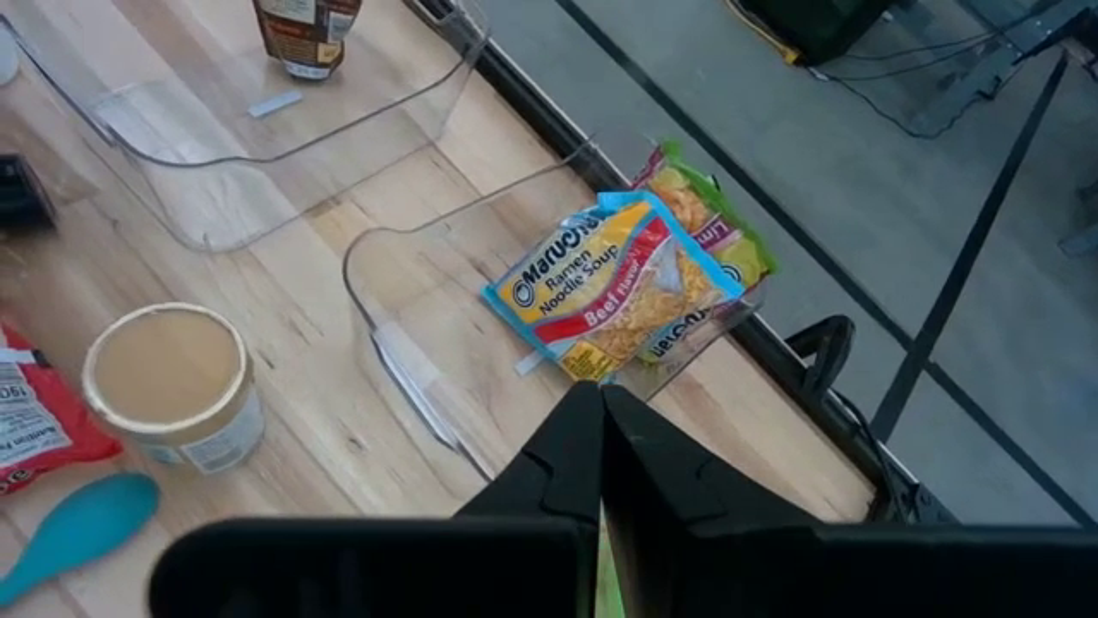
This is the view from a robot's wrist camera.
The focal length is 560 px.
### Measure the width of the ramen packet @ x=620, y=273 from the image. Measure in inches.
roughly 5.1 inches

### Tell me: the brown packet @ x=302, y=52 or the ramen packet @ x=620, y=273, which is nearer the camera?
the ramen packet

